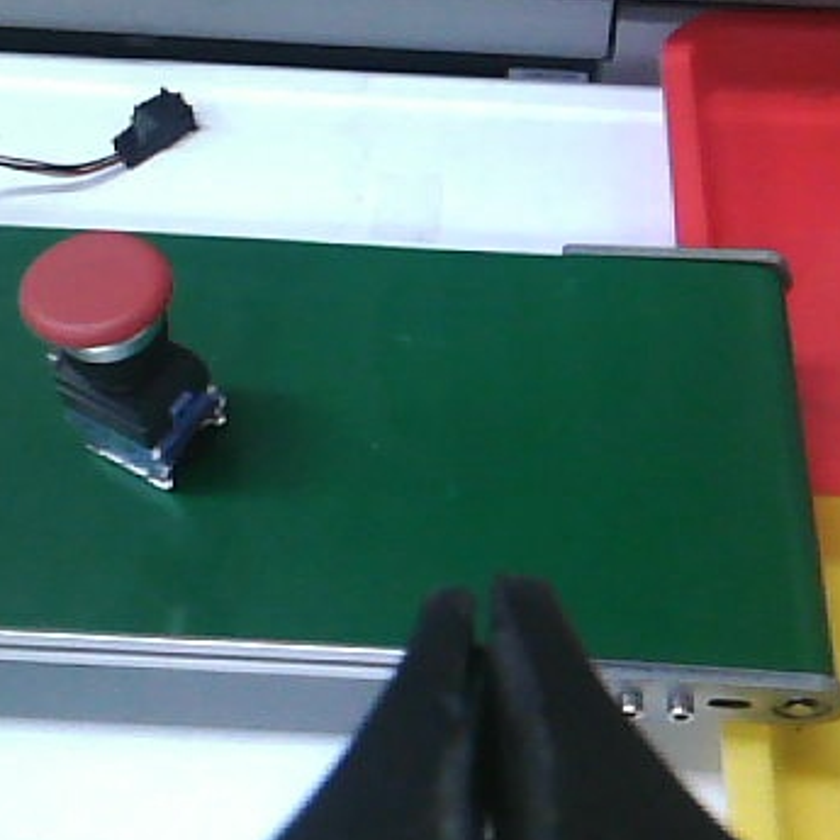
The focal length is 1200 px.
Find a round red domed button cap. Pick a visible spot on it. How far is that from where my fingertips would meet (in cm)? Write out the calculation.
Where the fingertips would meet: at (507, 681), depth ≈ 11.7 cm
Round red domed button cap: at (98, 288), depth ≈ 30.9 cm
Ahead = object depth - fingertip depth = 30.9 - 11.7 = 19.2 cm
Right of the fingertips ≈ -10.0 cm
Down from the fingertips ≈ -4.8 cm
Total distance = sqrt(ahead^2 + right^2 + down^2) = sqrt(19.2^2 + (-10.0)^2 + (-4.8)^2) = 22.2 cm
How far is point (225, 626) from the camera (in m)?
0.34
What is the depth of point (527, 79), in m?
0.58
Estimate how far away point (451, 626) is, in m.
0.10
